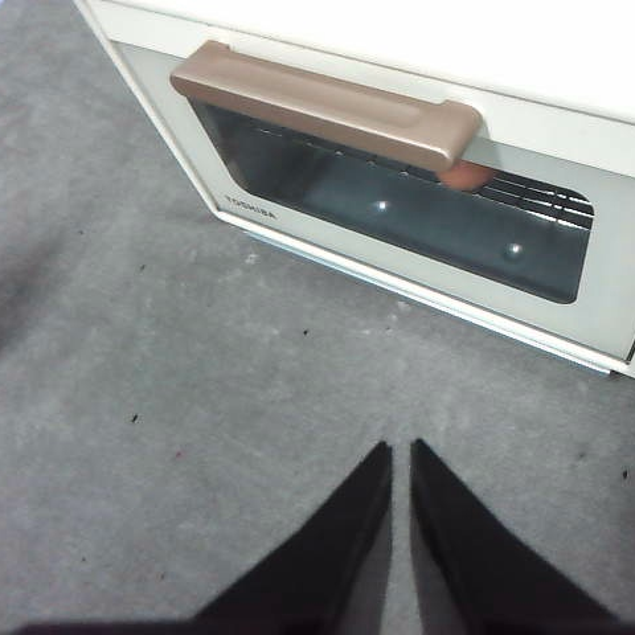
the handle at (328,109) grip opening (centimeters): 2.6
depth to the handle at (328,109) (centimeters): 23.2
